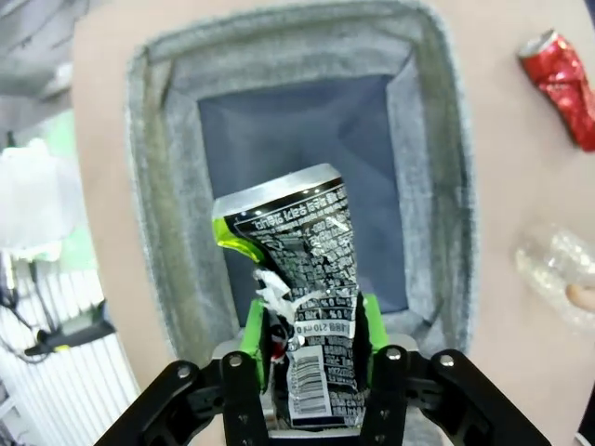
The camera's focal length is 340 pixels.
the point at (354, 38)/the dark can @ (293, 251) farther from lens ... the point at (354, 38)
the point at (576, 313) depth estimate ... 29 centimetres
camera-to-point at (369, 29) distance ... 23 centimetres
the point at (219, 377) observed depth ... 10 centimetres
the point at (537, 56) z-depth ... 22 centimetres
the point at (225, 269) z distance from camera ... 29 centimetres
